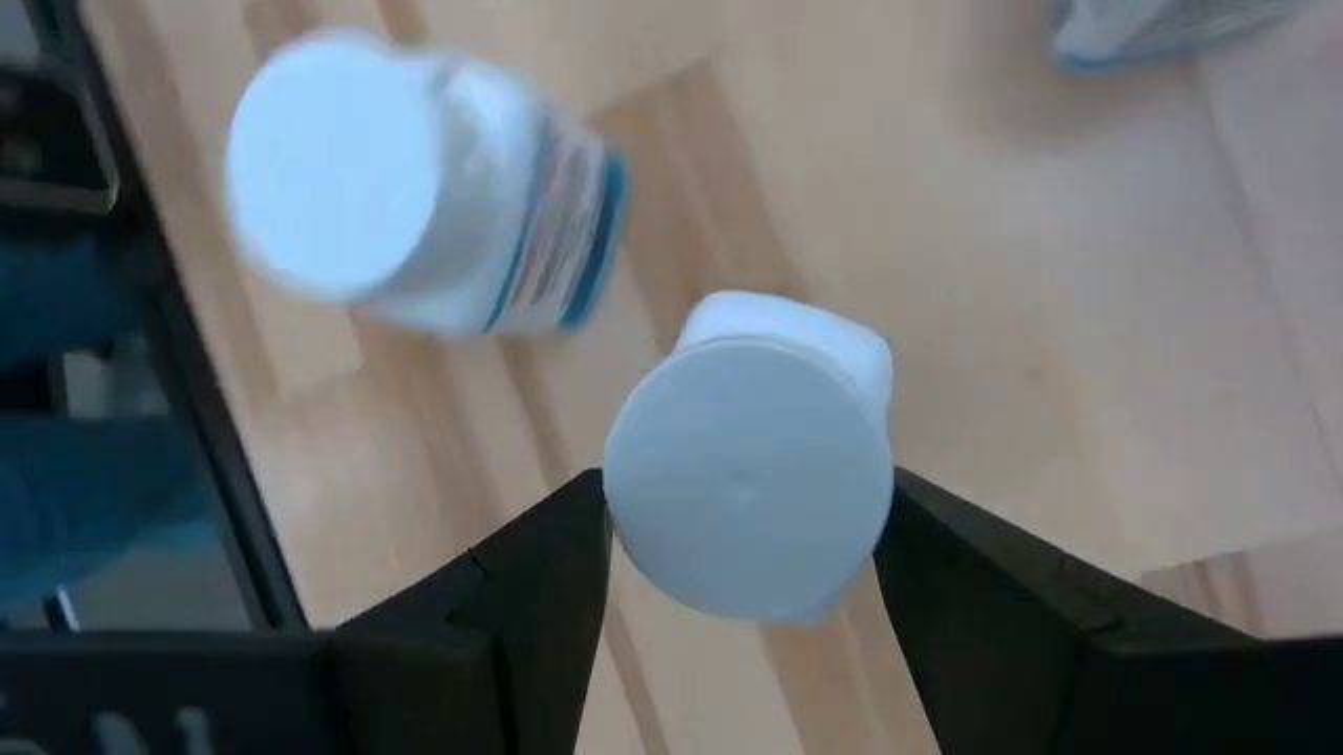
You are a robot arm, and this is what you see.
Q1. narrower than 2 centimetres, the all-white bottle at pixel column 748, row 483?
A: No B: Yes
A1. A

Q2. What is the Euclidean distance between the cap at pixel column 628, row 523 and the blue-labelled bottle at pixel column 399, row 189?
A: 3.2 centimetres B: 21.4 centimetres C: 6.0 centimetres D: 11.3 centimetres
A2. C

